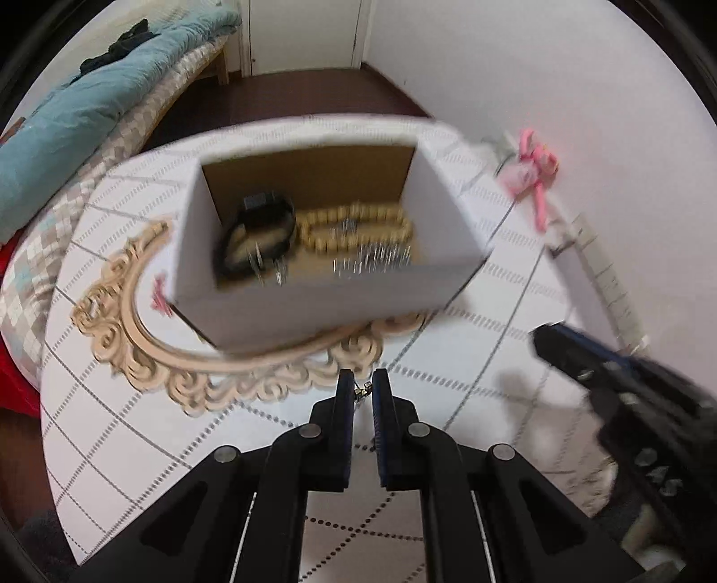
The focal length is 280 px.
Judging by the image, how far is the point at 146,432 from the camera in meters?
0.134

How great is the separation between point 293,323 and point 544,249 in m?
0.279

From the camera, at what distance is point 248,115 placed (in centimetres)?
108.8

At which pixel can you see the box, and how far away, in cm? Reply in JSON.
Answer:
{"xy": [309, 287], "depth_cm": 13.2}

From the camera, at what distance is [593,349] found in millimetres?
103

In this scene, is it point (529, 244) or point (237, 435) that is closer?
point (237, 435)

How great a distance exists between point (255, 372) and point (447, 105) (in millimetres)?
1327

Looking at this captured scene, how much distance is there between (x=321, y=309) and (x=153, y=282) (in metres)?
0.157

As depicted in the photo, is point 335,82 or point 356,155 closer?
point 356,155

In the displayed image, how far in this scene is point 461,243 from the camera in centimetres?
17.0

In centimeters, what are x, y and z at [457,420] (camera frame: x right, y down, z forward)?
(6.7, 8.0, 17.0)

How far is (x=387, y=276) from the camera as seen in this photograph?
0.140 meters

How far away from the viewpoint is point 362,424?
0.164m

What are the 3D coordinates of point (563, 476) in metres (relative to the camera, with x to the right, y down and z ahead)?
(0.174, 0.147, 0.153)

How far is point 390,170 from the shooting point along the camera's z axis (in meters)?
0.213

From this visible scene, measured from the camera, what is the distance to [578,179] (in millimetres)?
528

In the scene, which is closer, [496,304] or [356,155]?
[356,155]

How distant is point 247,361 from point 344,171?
16.3cm

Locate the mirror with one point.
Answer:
(135,323)
